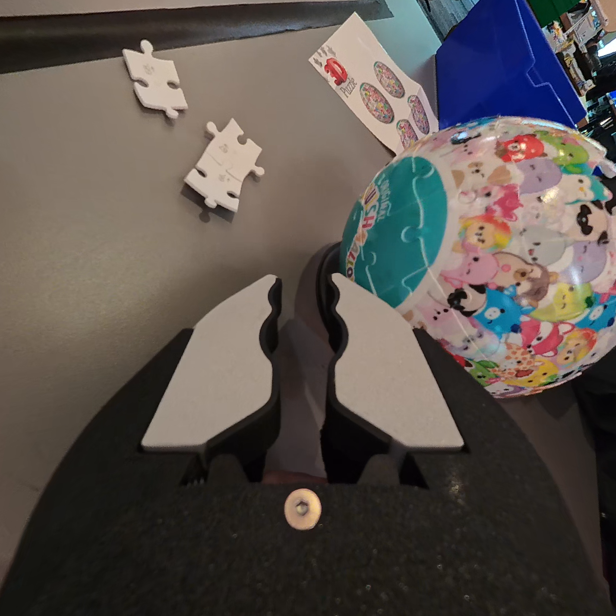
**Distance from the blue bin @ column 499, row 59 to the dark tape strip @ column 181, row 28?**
approx. 328 millimetres

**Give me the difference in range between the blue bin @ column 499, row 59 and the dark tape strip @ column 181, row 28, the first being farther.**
approx. 141 millimetres

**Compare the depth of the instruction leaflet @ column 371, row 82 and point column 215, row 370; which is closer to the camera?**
point column 215, row 370

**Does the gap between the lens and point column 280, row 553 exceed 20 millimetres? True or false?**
true

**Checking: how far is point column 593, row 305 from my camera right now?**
approx. 97 millimetres

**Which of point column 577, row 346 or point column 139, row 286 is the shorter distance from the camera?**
point column 577, row 346

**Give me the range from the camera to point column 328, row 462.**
approx. 158 millimetres

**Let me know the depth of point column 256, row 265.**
approx. 163 millimetres

